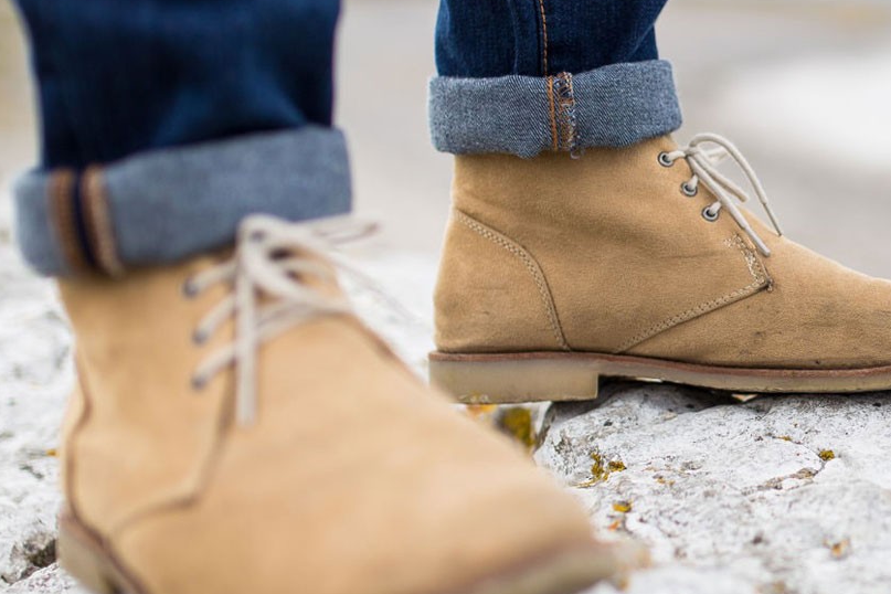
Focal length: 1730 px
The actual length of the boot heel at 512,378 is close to 3.3 in.
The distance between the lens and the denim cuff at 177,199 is 24.2 in.
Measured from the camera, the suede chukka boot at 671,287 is 33.0 in away.
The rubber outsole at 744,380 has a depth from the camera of 33.1 in.
